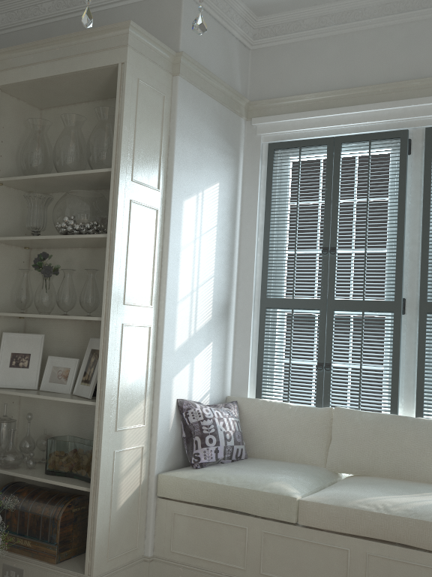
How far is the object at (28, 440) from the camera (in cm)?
370.0
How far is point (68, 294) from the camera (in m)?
3.529
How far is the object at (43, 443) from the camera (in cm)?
370.9
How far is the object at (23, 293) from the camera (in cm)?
373.8
